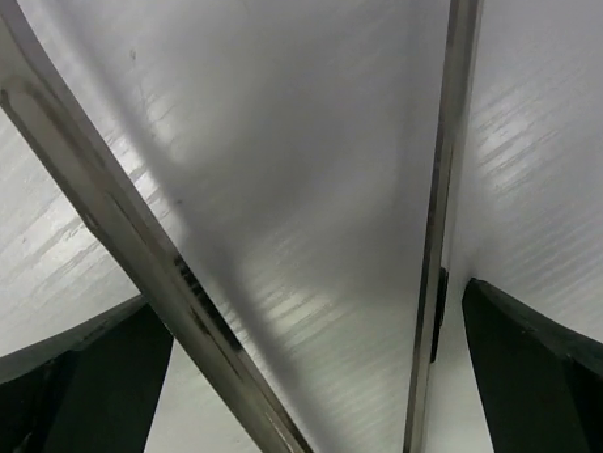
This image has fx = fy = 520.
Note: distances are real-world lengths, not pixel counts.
The point at column 11, row 45 and the point at column 181, row 364 are 3.9 inches apart.
Of the point at column 379, row 224 and the point at column 127, row 322, the shallower in depth is the point at column 127, row 322.
Comparing the point at column 561, row 341 with the point at column 403, row 389, the object at greater depth is the point at column 403, row 389.
Depth comparison of the point at column 11, row 45 and the point at column 181, row 364: the farther is the point at column 181, row 364.
From the lens, the point at column 281, row 94 is about 5.2 inches away.
The point at column 379, row 224 and the point at column 281, row 94 sit about 1.7 inches from each other.
